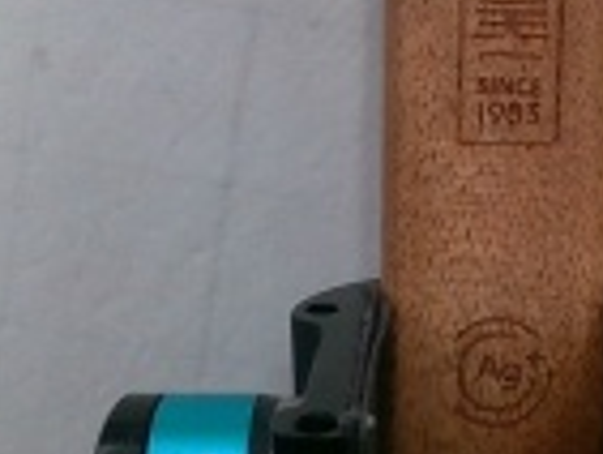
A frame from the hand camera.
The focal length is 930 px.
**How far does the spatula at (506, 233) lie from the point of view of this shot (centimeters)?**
8.4 cm

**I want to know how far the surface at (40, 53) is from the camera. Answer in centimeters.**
11.0 cm

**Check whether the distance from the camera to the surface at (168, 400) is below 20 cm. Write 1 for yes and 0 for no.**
1

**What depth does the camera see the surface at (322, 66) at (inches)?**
4.2 in

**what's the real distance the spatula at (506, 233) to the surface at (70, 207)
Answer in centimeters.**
5.2 cm

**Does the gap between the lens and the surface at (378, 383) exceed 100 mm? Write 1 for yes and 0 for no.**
0

